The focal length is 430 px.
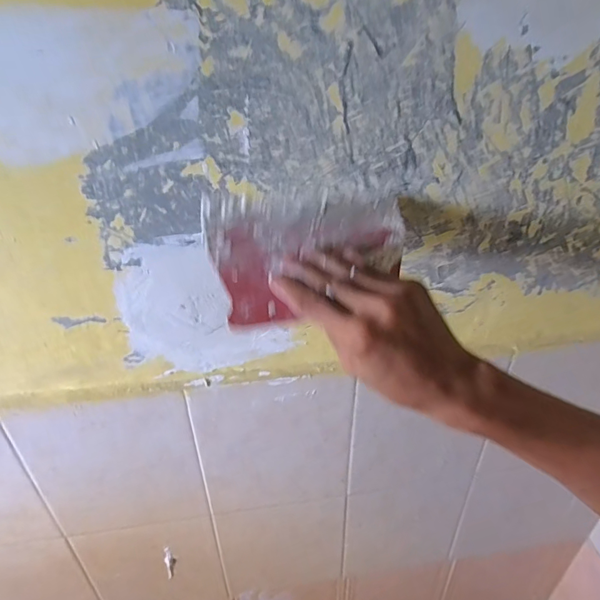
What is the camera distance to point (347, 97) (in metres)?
0.36

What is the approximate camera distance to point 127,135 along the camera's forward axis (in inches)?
13.61

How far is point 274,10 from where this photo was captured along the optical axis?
31.5 cm

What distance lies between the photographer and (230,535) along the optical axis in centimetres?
66.3

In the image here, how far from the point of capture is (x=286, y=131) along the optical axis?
1.193ft

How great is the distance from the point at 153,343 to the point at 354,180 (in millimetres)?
267

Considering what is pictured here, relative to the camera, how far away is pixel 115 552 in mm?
655

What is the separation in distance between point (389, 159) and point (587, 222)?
239 millimetres

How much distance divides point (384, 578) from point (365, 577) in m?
0.04

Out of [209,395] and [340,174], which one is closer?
[340,174]

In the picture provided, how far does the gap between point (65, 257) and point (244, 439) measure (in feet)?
0.99

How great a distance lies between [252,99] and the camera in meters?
0.35

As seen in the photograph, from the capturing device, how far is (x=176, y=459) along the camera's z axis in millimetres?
553

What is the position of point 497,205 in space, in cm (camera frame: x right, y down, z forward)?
(19.7, -9.4, 43.2)

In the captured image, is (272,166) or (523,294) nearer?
(272,166)

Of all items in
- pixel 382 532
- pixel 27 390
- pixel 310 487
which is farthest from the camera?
pixel 382 532

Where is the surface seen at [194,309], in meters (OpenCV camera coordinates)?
(-0.109, 0.009, 0.446)

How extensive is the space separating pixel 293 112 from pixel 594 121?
0.28m

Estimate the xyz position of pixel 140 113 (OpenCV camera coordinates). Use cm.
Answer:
(-12.5, -14.6, 33.9)

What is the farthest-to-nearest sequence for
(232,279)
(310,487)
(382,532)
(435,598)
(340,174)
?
1. (435,598)
2. (382,532)
3. (310,487)
4. (340,174)
5. (232,279)

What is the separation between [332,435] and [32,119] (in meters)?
0.47

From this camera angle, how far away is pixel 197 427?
0.53 meters

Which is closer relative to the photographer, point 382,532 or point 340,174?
point 340,174
